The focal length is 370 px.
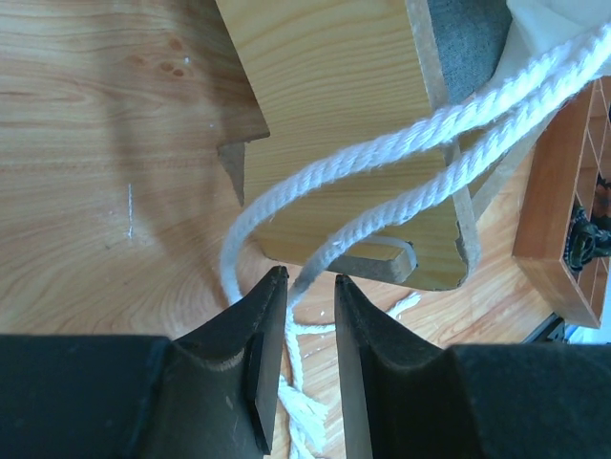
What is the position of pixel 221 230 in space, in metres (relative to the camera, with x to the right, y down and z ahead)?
(-0.042, -0.001, 0.175)

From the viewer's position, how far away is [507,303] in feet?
1.387

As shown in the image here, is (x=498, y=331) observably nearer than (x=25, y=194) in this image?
No

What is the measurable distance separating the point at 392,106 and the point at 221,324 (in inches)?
2.73

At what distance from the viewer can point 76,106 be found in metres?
0.133

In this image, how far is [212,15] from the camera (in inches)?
6.55

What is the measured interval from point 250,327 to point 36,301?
0.298 feet

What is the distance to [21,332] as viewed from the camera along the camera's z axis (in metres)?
0.126

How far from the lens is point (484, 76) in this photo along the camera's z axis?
19.2cm

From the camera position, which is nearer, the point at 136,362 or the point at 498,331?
the point at 136,362

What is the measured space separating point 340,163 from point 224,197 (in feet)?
0.302

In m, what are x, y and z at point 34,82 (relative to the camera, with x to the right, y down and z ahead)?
(-0.094, -0.051, 0.125)

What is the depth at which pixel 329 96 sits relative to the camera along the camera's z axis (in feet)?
0.353

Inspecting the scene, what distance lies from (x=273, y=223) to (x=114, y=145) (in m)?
0.071

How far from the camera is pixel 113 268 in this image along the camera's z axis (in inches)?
5.67

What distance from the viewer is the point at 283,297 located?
134 millimetres

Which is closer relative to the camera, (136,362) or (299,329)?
(136,362)
